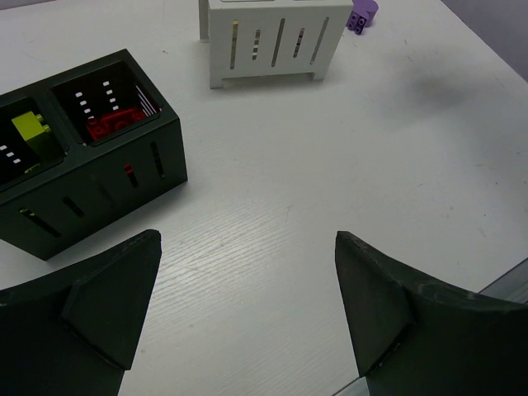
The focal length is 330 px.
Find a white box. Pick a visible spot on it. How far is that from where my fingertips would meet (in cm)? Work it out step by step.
Where the fingertips would meet: pixel (246, 237), depth ≈ 14.9 cm
White box: pixel (257, 37), depth ≈ 43.2 cm
Forward = object depth - fingertip depth = 43.2 - 14.9 = 28.3 cm
Right of the fingertips ≈ 0.5 cm
Down from the fingertips ≈ -23.6 cm
Straight-line distance = √(forward² + right² + down²) = √(28.3² + 0.5² + (-23.6)²) = 36.9 cm
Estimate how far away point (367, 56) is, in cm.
57.4
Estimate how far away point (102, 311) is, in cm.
9.6
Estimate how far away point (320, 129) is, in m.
0.492
